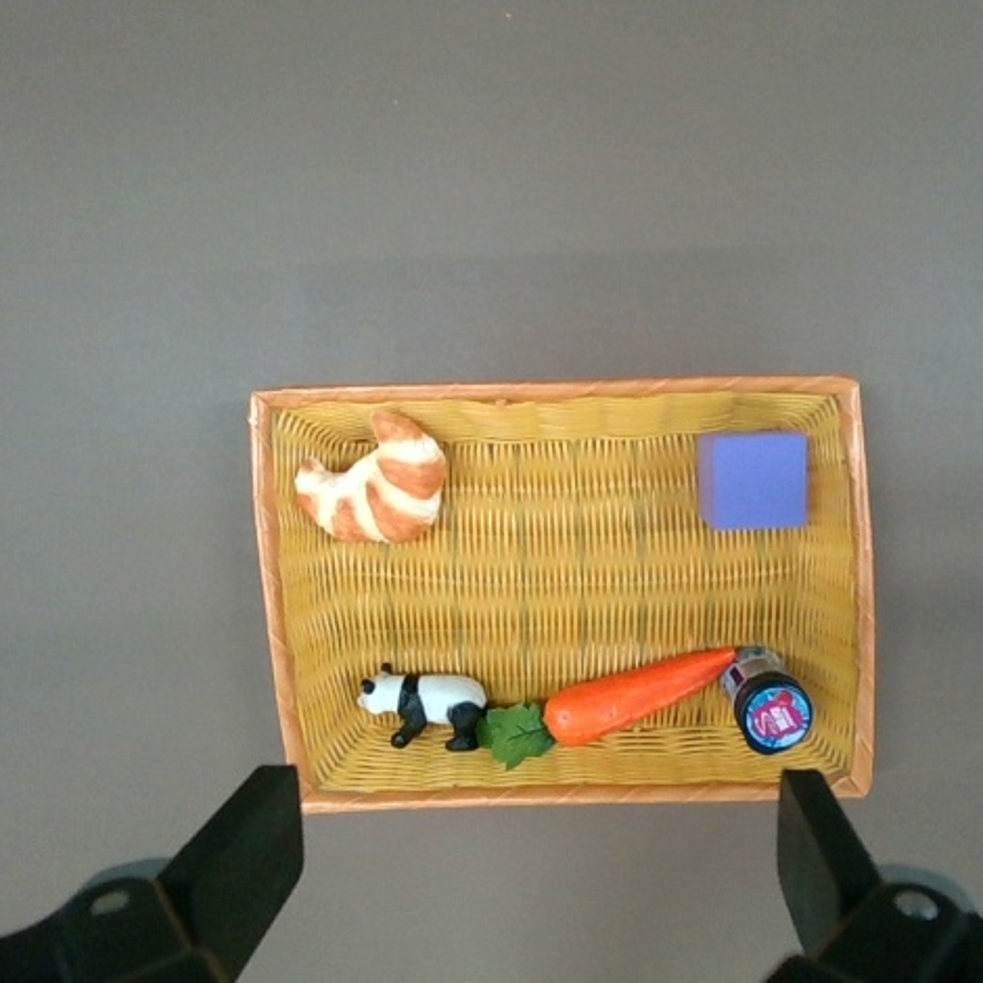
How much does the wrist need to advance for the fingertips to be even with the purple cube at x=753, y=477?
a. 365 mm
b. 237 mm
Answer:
a
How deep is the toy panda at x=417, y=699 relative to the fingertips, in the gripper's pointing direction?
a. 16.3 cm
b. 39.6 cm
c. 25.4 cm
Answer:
b
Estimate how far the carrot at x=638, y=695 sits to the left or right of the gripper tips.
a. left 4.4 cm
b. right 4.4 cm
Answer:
b
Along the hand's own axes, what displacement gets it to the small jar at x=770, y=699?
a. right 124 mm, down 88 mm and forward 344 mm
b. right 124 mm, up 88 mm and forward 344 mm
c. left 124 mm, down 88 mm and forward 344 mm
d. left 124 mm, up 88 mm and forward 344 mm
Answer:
a
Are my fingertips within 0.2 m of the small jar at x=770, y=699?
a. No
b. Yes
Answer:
a
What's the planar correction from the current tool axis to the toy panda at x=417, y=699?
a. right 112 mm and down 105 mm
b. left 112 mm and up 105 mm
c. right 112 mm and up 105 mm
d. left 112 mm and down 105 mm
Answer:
d
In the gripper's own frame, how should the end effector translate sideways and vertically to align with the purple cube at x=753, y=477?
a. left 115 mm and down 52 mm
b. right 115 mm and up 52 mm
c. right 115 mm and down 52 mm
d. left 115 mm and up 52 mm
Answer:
b
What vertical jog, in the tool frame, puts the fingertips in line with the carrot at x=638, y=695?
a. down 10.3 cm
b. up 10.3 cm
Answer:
a
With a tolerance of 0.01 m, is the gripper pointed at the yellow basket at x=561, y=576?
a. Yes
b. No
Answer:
b
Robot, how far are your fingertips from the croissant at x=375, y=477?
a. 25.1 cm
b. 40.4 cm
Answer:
b
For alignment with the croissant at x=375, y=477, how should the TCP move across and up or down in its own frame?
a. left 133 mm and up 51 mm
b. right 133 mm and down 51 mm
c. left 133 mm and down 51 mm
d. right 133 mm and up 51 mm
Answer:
a
